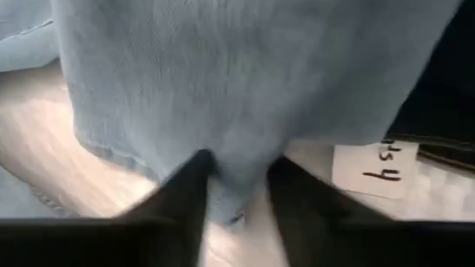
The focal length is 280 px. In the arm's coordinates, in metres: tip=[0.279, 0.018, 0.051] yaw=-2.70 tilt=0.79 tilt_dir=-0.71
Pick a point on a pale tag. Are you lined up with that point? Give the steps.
Pale tag: at (373, 168)
Spot straight below the gripper: (235, 162)
Error right in the image ≈ 0.054 m
Error up in the image ≈ 0.002 m
Image right, in the arm's axes = (cos(yaw), sin(yaw)) = (cos(-2.70), sin(-2.70)) = (-0.904, -0.427)
Image up, in the arm's axes = (-sin(yaw), cos(yaw)) = (0.427, -0.904)
Move = error right × image right + error up × image up = 0.054 × (-0.904, -0.427) + 0.002 × (0.427, -0.904) = (-0.048, -0.025) m
Goal = tip + move = (0.279, 0.018) + (-0.048, -0.025) = (0.231, -0.007) m
Distance to move = √((-0.048)² + (-0.025)²) = 0.054 m
Lined up (within 0.02 m)? 0.054 ≥ 0.02, so no
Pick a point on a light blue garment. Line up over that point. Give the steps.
Light blue garment: at (232, 54)
Spot straight below the gripper: (235, 162)
Error right in the image ≈ 0.007 m
Error up in the image ≈ 0.034 m
Image right, in the arm's axes = (cos(yaw), sin(yaw)) = (cos(-2.70), sin(-2.70)) = (-0.904, -0.427)
Image up, in the arm's axes = (-sin(yaw), cos(yaw)) = (0.427, -0.904)
Move = error right × image right + error up × image up = 0.007 × (-0.904, -0.427) + 0.034 × (0.427, -0.904) = (0.008, -0.034) m
Goal = tip + move = (0.279, 0.018) + (0.008, -0.034) = (0.287, -0.016) m
Distance to move = √(0.008² + (-0.034)²) = 0.035 m
Lined up before the move (within 0.02 m)? 0.035 ≥ 0.02, so no
